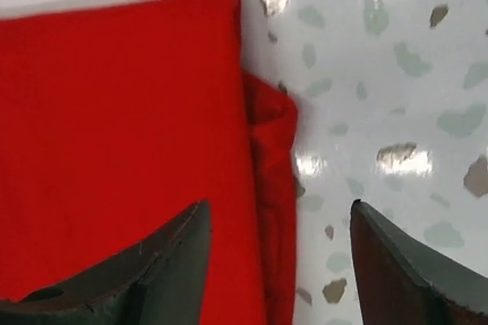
The red cloth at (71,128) closer than 7 cm to the fingertips? Return a boolean. False
